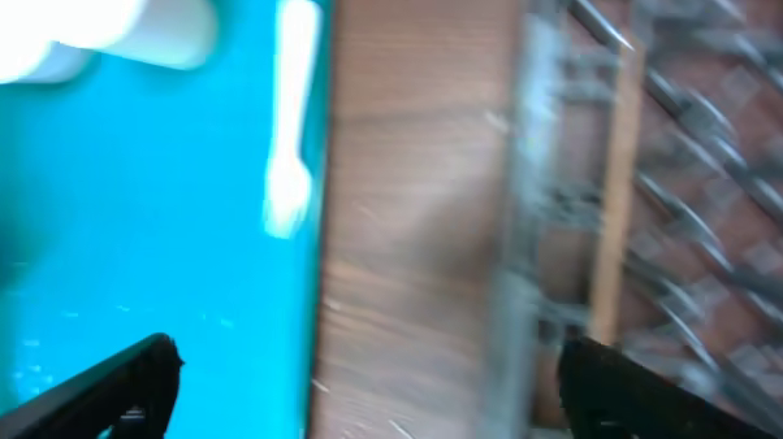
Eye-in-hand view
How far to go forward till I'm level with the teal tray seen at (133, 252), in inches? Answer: 8.3 in
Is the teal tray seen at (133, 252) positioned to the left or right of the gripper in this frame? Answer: left
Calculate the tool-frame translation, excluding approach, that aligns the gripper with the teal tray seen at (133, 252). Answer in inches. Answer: left: 7.3 in / down: 4.0 in
